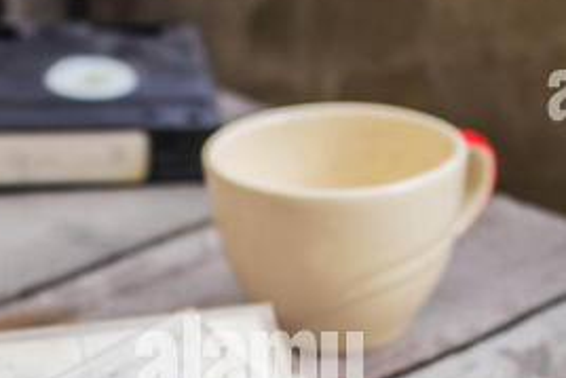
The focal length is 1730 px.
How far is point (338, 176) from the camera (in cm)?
59.4
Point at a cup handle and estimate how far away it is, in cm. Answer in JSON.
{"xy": [476, 180], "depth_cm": 57.7}
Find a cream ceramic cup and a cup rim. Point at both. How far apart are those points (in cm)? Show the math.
Cream ceramic cup: pixel (345, 210), depth ≈ 52.9 cm
Cup rim: pixel (319, 110), depth ≈ 58.9 cm
Gap in the image plane ≈ 4.1 cm
Depth gap = 58.9 - 52.9 = 6.0 cm
Total distance = √(gap in the image plane² + depth gap²) = √(4.1² + 6.0²) = 7.3 cm
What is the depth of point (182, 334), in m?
0.524
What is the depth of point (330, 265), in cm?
54.2
